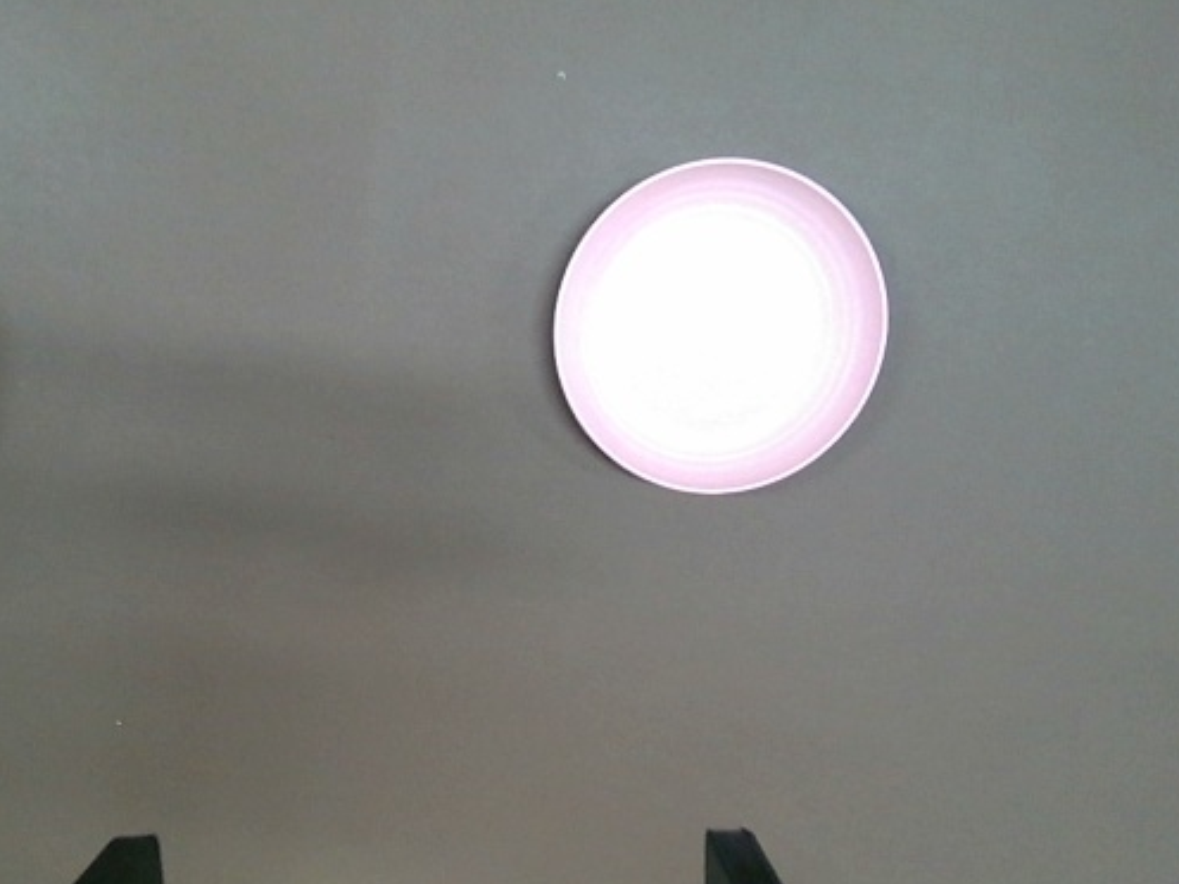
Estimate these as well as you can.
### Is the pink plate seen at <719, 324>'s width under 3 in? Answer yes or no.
no

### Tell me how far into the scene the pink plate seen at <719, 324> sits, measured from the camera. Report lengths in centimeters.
Approximately 56 cm.

